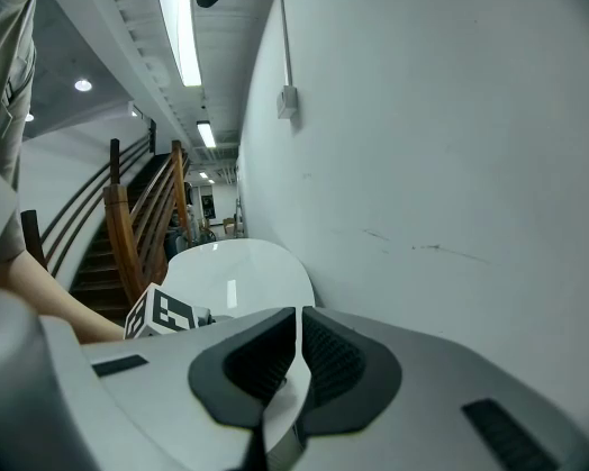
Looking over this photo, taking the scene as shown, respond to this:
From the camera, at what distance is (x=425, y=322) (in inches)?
7.52

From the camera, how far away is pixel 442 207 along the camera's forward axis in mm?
156

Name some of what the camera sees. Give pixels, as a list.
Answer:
- wooden stair rail (125, 242)

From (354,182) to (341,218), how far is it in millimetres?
90

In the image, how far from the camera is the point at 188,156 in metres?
3.533

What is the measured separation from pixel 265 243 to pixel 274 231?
112mm

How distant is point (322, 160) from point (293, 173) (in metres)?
0.207

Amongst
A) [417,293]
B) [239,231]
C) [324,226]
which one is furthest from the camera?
[239,231]

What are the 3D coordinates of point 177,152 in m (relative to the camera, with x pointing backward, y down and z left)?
(-2.652, -1.559, 2.248)

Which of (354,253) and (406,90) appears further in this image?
(354,253)

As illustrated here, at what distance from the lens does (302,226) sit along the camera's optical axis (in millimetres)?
590

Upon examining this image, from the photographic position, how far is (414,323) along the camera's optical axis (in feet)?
0.688

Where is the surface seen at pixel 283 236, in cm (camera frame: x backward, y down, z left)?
(-85.2, 0.6, 5.4)

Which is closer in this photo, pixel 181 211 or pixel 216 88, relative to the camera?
pixel 216 88

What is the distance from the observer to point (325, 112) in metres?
0.336

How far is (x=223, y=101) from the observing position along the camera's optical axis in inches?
80.35

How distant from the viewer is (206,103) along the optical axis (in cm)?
200.8

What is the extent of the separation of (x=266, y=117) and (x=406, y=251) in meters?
0.986
